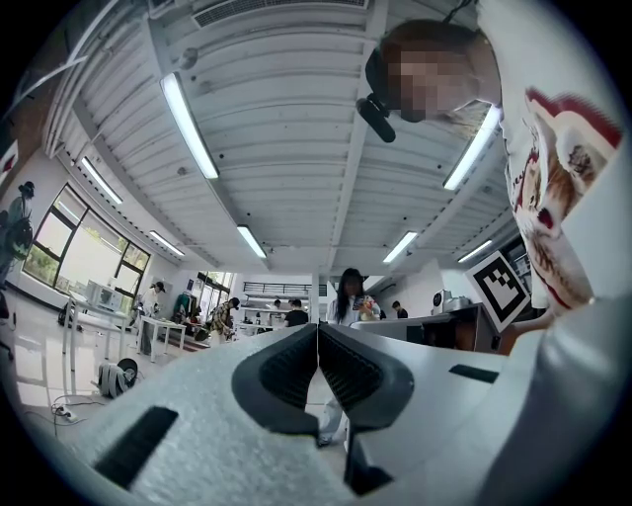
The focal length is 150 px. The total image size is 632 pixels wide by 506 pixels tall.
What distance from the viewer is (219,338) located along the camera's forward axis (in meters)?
2.558

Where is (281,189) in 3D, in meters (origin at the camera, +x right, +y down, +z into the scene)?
(-0.523, -0.979, 2.191)

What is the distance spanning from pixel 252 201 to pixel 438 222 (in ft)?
12.110

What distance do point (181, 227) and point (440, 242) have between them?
6.808 meters

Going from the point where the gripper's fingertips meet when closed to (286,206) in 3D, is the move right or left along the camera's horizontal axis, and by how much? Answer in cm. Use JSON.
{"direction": "left", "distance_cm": 50.6}

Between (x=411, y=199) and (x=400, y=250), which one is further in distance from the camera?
(x=400, y=250)

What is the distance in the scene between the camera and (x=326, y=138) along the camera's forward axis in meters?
1.511

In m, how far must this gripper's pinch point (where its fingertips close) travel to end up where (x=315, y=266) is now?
4.705

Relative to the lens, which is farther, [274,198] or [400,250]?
[400,250]

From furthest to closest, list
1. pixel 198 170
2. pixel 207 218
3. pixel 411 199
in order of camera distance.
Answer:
pixel 207 218 > pixel 411 199 > pixel 198 170

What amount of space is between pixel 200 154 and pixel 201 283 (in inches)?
234.02

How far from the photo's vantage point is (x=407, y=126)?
4.150 feet

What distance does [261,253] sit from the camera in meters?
3.294

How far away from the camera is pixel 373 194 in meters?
2.234

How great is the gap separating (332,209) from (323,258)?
1.981 meters

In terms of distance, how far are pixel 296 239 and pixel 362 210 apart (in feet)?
5.342

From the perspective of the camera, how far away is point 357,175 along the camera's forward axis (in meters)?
1.945

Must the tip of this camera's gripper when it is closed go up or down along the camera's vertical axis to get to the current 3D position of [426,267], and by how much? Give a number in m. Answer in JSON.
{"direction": "down", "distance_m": 0.464}

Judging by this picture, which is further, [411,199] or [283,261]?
[283,261]

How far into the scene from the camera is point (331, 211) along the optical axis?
2.640 m

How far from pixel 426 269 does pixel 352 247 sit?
3.003 metres

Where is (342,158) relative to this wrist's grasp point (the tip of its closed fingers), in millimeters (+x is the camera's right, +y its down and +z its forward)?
(339, -1270, 1628)

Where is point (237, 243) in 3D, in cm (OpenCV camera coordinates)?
(-200.6, -21.4, 357.3)

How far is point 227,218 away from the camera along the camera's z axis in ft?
9.020

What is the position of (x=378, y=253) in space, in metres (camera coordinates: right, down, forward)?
(1.780, 0.044, 4.007)

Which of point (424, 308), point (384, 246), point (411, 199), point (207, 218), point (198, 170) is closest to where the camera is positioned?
point (198, 170)

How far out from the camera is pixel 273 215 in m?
2.734
